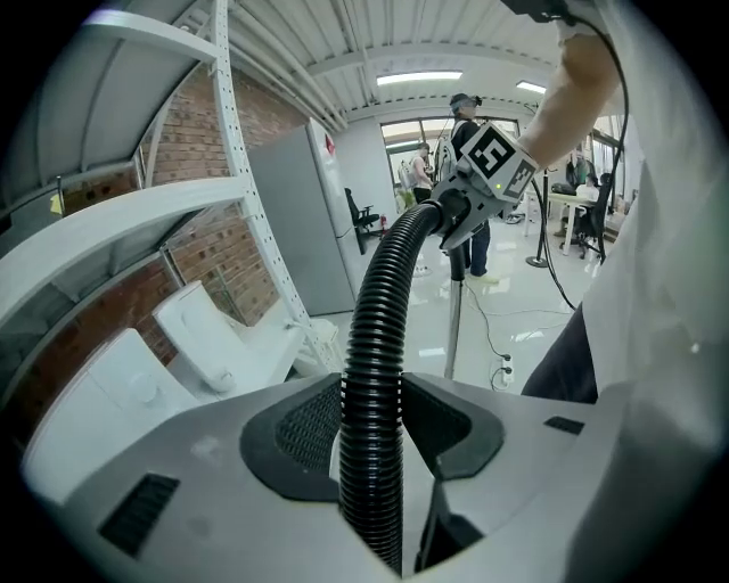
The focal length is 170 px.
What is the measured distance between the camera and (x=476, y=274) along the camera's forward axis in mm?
1602

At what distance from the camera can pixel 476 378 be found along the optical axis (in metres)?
0.763

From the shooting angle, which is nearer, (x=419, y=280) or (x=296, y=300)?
(x=296, y=300)

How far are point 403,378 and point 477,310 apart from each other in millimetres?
1360

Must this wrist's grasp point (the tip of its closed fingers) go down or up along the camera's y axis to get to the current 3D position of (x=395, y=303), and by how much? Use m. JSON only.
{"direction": "up", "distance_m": 0.044}

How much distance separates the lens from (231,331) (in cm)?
35.1

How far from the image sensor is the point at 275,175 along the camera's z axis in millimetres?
980

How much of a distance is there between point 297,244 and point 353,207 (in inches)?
94.45

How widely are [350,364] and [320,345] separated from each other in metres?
0.532

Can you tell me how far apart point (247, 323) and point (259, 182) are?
39.21 inches

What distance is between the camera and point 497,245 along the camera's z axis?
2105 millimetres

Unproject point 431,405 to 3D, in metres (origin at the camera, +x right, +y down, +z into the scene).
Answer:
(0.033, 0.062, 0.078)

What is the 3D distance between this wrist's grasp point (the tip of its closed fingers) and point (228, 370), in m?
0.383

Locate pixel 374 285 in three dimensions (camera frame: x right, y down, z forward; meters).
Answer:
(0.004, -0.003, 0.118)

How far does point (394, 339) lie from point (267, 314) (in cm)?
129.2

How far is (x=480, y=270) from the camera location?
1.564 m

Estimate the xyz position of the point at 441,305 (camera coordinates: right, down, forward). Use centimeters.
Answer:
(60.4, 14.0, 136.5)

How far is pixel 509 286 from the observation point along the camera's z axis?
4.331 ft

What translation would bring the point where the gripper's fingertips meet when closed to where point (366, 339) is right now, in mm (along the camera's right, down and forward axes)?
(-9, -21, -5)

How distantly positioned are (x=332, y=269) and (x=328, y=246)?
0.184 m

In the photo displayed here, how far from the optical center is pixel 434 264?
6.554 feet

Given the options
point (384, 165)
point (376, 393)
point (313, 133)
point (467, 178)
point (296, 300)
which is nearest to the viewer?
point (376, 393)

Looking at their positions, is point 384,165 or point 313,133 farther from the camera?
point 384,165

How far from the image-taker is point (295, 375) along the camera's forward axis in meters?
0.902

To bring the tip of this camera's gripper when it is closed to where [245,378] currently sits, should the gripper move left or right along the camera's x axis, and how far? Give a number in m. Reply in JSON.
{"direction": "left", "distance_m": 0.302}

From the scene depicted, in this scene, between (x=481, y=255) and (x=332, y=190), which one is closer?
(x=332, y=190)

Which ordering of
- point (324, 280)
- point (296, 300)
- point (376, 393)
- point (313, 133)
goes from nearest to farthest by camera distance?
point (376, 393)
point (296, 300)
point (313, 133)
point (324, 280)
